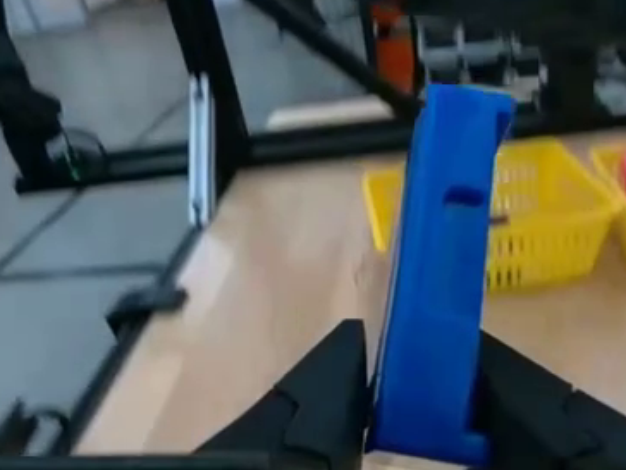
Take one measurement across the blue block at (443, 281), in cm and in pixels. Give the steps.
Actual size ≈ 5.8 cm
Edges: (426, 458), (463, 88)
Size in pixels = √((463 - 426)² + (458 - 88)²) = 372 px
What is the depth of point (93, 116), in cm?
333.4
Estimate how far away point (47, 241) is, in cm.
232.5
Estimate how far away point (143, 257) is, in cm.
209.0
